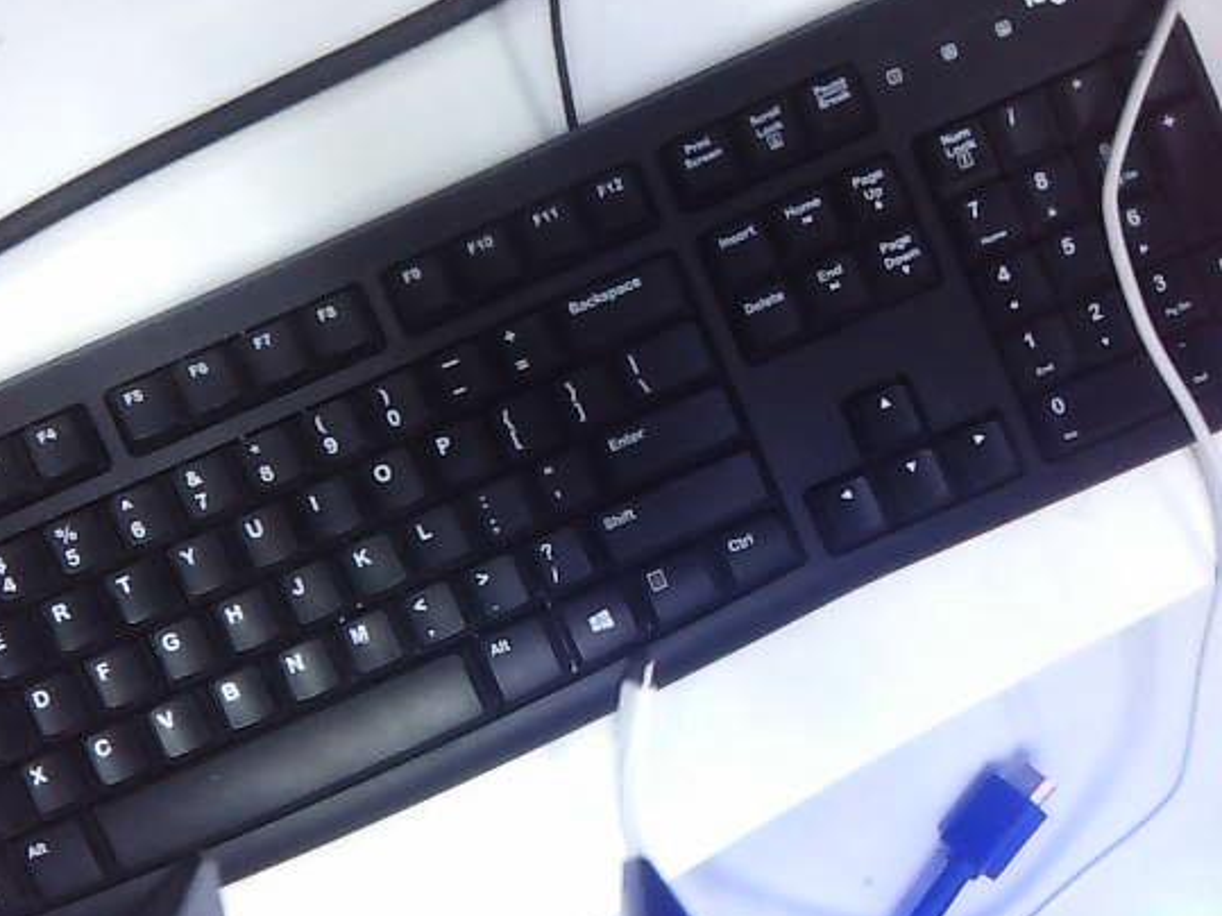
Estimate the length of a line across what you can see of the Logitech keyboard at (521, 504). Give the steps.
Physical size ≈ 15.0 cm
Edges: (392, 214), (611, 707)
Size in the image = √((611 − 392)² + (707 − 214)²) = 539 px
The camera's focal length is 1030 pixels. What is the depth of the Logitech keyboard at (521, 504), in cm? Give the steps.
Distance = focal length × physical size / size in the image = 1030 × 15.0 / 539 = 28.7 cm
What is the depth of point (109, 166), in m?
0.30
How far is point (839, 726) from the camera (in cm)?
30.1
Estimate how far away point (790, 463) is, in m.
0.28
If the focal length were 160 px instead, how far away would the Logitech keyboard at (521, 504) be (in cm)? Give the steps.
Distance = focal length × physical size / size in the image = 160 × 15.0 / 539 = 4.5 cm
